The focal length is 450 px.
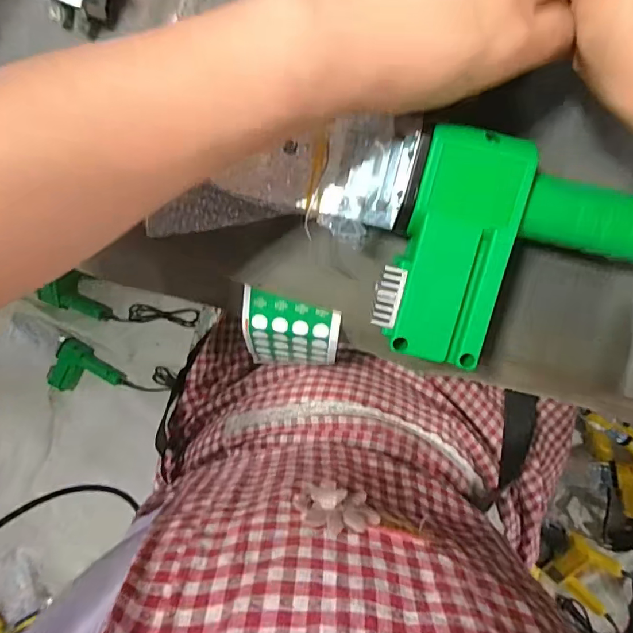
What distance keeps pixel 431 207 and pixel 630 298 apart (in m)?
0.15

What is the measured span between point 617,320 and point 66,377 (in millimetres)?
1119

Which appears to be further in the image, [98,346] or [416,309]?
[98,346]

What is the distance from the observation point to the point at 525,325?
0.27m

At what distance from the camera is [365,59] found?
0.17 m

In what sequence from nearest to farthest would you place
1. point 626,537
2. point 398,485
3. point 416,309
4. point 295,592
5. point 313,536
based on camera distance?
point 295,592 → point 313,536 → point 416,309 → point 398,485 → point 626,537

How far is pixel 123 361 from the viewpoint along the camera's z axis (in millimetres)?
1120

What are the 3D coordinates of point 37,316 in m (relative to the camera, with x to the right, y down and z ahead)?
(-0.660, -0.005, 1.085)

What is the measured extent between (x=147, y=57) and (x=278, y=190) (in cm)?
9.3

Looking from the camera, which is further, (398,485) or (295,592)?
(398,485)

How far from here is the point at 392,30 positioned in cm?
16.2

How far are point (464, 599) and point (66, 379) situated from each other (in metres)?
1.10

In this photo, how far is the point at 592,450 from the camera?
107.8cm

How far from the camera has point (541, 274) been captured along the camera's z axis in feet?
0.86

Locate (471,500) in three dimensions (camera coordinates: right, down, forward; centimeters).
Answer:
(11.2, 13.0, 32.9)

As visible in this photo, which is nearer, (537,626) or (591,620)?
(537,626)

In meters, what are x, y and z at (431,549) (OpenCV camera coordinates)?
(0.050, 0.100, 0.200)

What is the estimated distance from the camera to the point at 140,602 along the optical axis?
0.529 ft

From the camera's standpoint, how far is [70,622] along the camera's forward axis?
0.520 feet

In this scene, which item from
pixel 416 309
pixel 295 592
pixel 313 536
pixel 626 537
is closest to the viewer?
pixel 295 592

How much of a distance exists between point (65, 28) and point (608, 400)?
39.4cm

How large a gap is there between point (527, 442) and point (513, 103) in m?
0.28

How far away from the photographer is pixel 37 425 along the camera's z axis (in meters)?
1.16
